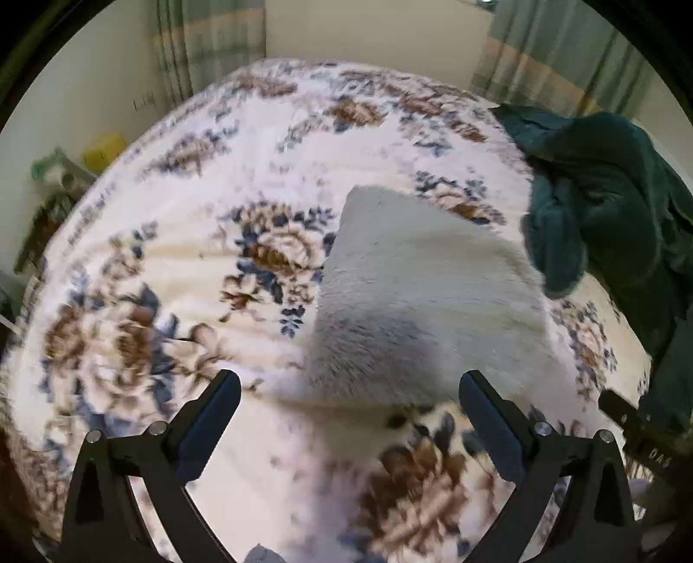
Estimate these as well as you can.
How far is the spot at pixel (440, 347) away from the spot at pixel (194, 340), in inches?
10.1
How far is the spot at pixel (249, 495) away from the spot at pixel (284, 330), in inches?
7.3
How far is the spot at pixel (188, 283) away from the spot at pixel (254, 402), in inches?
6.6
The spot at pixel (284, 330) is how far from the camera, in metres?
0.281
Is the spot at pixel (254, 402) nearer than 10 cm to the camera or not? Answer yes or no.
no
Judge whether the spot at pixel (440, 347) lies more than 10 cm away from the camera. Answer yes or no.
yes
